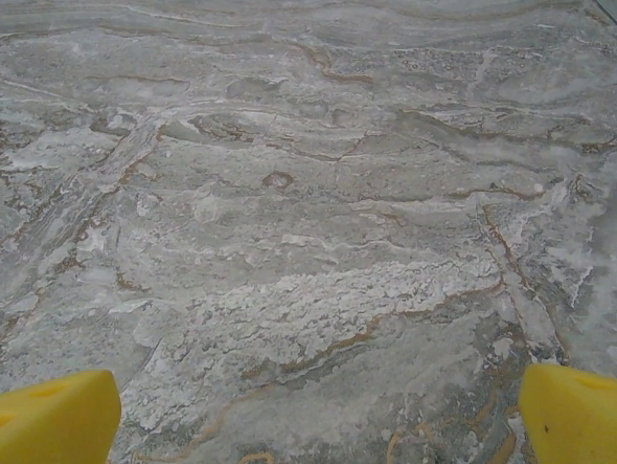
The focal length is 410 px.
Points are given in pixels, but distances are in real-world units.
The distance of point column 28, row 341 from point column 312, row 401 is about 10.9 centimeters.
Relative to the camera, point column 547, row 338 sits at a depth of 14.8 centimeters.
The actual distance between point column 414, row 116 and point column 145, row 249 is close to 15.5 centimeters.
In camera coordinates, point column 414, row 116 has a depth of 22.5 centimeters.
